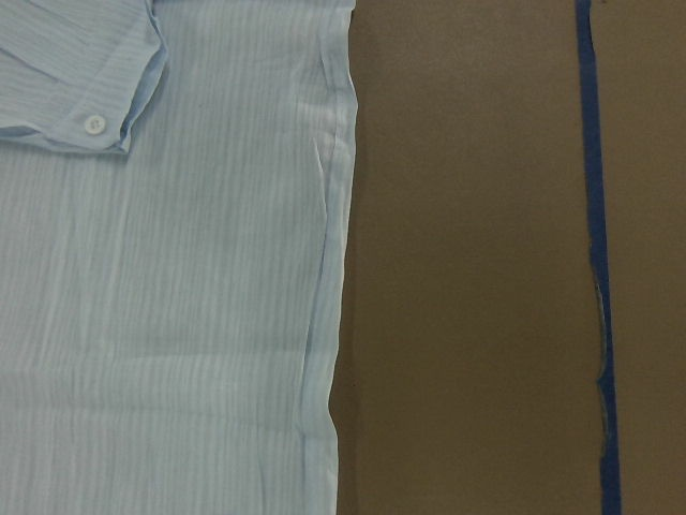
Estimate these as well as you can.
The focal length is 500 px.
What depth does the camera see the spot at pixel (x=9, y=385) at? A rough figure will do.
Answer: Somewhere near 28 centimeters.
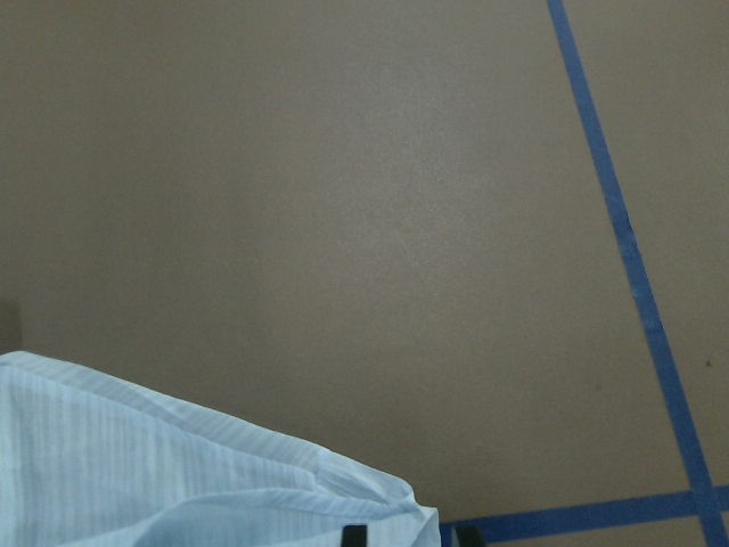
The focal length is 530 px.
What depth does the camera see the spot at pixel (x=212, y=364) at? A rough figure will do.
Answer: Somewhere near 24 centimeters.
